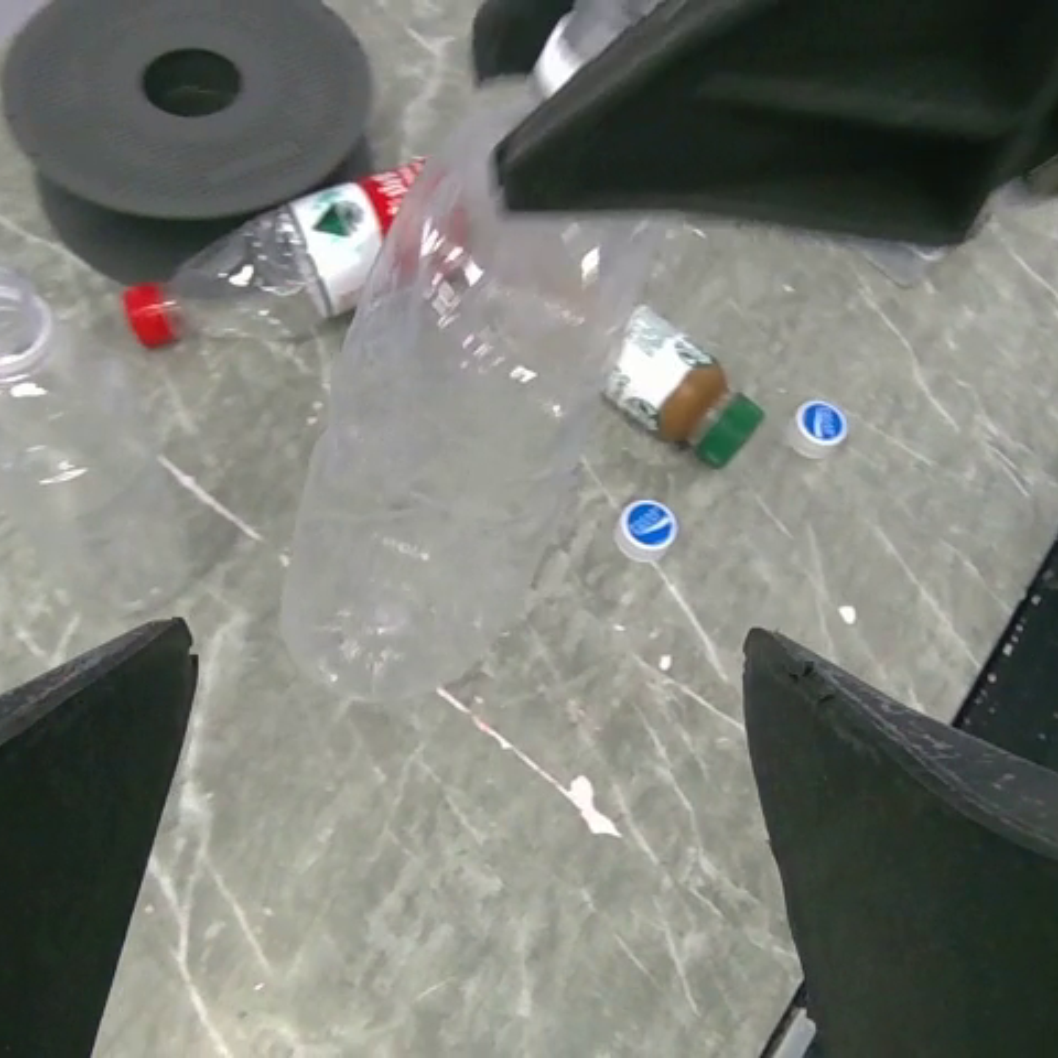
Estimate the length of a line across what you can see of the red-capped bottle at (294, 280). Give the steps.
True size ~ 6.4 cm
Edges: (263, 217), (318, 327)
Size in the image = sqrt((318 - 263)**2 + (327 - 217)**2) = 123 px
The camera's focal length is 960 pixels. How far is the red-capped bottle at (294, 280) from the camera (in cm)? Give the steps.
Depth = focal length * true size / size in the image = 960 * 6.4 / 123 = 50.0 cm
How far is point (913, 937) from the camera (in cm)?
8.9
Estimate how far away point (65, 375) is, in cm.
31.4
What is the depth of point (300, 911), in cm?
41.2
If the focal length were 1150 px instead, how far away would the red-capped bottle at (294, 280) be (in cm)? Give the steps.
Depth = focal length * true size / size in the image = 1150 * 6.4 / 123 = 59.8 cm
